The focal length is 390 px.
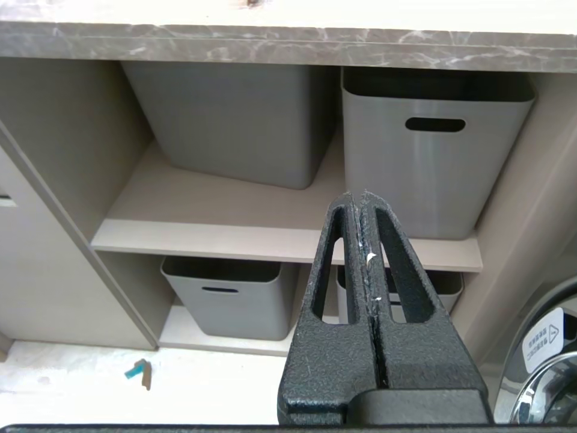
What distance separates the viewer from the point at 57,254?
0.769 metres

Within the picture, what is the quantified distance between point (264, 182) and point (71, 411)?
74.4cm

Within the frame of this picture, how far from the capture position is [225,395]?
0.986 meters

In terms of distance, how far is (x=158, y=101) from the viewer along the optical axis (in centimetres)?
74.2

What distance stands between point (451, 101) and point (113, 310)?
0.824 m

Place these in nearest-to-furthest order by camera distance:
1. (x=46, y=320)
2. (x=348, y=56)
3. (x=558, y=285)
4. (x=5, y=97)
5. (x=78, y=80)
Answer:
(x=348, y=56)
(x=558, y=285)
(x=5, y=97)
(x=78, y=80)
(x=46, y=320)

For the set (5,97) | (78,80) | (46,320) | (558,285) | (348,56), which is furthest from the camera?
(46,320)

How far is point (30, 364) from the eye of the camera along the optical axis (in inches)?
42.90

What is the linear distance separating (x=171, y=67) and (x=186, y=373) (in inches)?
29.49

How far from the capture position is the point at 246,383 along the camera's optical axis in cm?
100.2

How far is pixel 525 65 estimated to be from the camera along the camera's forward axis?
1.147 feet

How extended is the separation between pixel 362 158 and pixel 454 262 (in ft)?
0.879

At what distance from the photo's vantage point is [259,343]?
104.0 cm

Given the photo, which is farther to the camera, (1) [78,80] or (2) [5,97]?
(1) [78,80]

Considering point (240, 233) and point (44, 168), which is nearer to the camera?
point (44, 168)

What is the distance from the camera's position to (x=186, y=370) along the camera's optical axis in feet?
3.407

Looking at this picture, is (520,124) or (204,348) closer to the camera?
(520,124)

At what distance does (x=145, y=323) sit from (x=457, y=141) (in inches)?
32.63

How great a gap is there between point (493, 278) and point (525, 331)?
0.118 metres

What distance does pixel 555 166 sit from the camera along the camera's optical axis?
436 mm

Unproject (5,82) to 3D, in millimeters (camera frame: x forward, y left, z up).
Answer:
(568, 383, 183)

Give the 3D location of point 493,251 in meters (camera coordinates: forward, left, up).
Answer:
(0.619, -0.340, -0.057)

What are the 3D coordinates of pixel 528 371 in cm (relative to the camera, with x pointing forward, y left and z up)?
(45.4, -29.6, -19.2)
